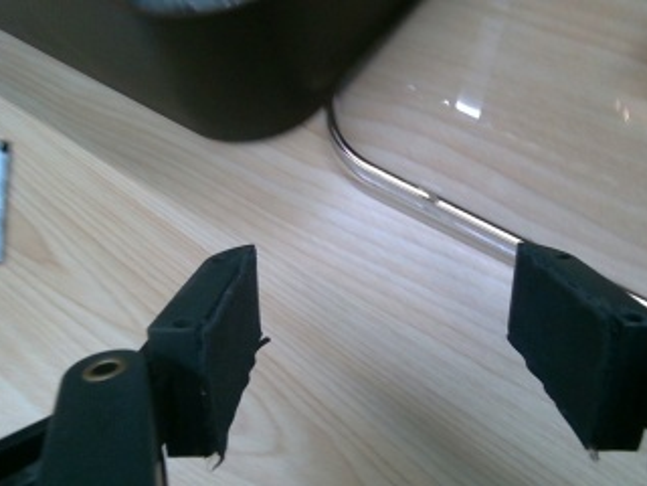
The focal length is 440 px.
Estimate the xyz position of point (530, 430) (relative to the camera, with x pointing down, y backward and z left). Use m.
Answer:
(0.056, -0.127, -0.062)

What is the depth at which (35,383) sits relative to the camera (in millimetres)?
157

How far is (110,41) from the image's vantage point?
0.181 metres

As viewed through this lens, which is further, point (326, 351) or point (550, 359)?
point (326, 351)

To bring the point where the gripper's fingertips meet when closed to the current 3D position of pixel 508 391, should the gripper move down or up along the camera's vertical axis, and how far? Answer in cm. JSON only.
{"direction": "down", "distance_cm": 4.0}

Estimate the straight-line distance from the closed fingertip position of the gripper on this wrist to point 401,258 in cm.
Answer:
4.8

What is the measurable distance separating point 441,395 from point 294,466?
0.050 metres

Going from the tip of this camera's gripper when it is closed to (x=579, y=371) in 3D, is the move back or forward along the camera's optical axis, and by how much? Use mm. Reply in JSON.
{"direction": "back", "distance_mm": 40}

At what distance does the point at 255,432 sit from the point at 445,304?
0.243 ft

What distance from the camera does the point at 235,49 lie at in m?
0.156

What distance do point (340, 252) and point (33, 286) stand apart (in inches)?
4.74

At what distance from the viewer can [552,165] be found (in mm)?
166

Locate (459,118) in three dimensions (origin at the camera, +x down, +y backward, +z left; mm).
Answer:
(-53, -183, -58)

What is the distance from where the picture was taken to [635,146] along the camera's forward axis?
0.164 m

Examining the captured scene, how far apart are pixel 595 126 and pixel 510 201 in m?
0.052

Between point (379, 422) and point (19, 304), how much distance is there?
0.142m

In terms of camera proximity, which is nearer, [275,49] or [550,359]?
[550,359]

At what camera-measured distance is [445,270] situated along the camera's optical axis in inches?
6.03

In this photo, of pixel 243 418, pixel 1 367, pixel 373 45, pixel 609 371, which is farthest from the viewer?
pixel 373 45

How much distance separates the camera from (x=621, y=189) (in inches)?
6.18

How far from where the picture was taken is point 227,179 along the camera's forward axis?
18.6 cm

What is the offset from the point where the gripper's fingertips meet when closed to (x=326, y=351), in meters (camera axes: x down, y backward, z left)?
(0.030, -0.035, 0.014)

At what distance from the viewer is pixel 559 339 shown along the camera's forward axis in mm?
77

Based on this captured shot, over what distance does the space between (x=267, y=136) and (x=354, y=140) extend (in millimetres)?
38

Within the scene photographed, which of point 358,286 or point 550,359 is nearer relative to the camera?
point 550,359

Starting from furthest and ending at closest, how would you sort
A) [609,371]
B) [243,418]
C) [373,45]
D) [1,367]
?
[373,45] → [1,367] → [243,418] → [609,371]

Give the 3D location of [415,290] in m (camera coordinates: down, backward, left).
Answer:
(0.017, -0.151, -0.032)
